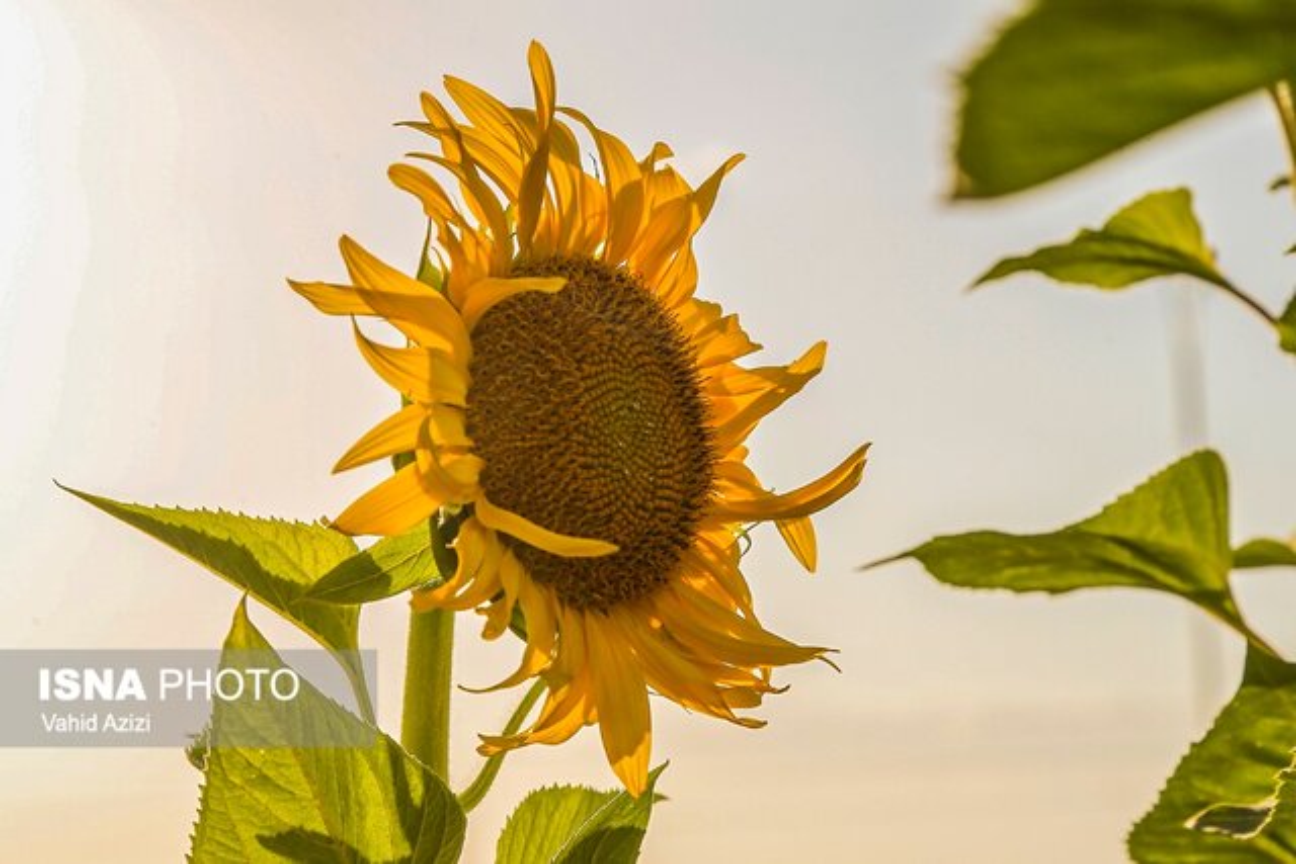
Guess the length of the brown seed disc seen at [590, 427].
approximately 5.1 in
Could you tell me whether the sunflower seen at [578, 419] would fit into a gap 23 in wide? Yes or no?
yes
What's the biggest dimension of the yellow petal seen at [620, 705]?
approximately 2.7 in
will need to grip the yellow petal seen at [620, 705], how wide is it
approximately 0.7 in
